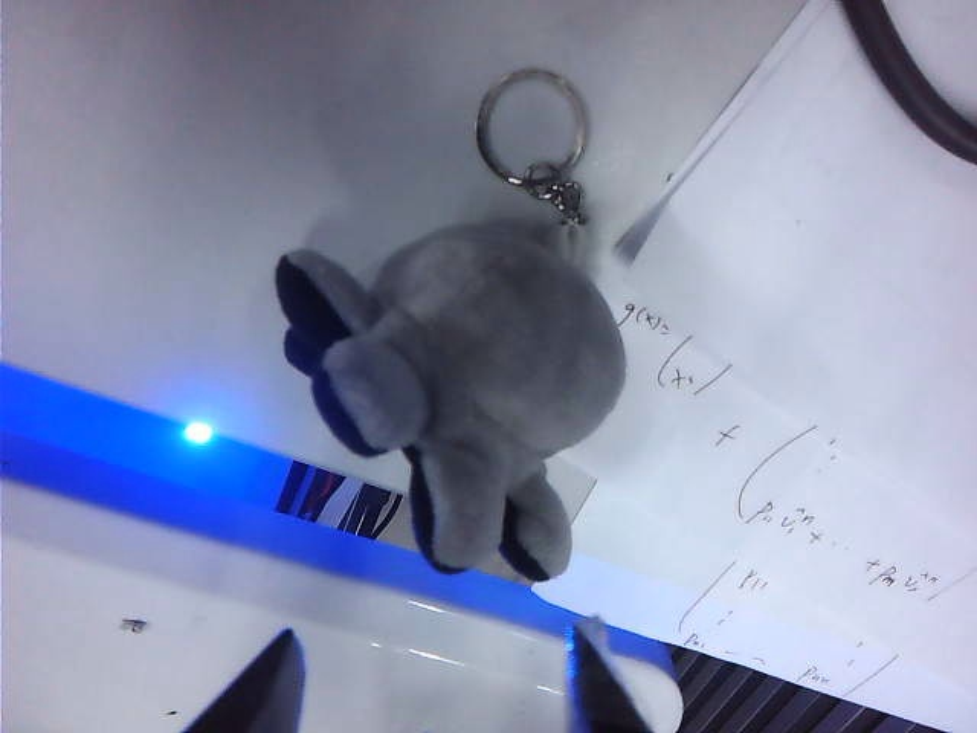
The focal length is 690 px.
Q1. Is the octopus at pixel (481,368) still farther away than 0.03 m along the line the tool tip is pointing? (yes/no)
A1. Yes

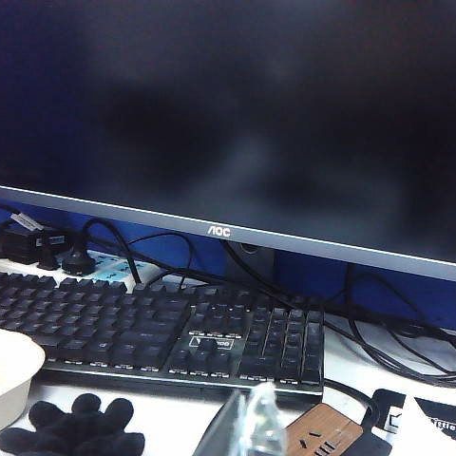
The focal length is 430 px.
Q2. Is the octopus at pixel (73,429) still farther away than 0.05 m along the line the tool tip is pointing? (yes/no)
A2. Yes

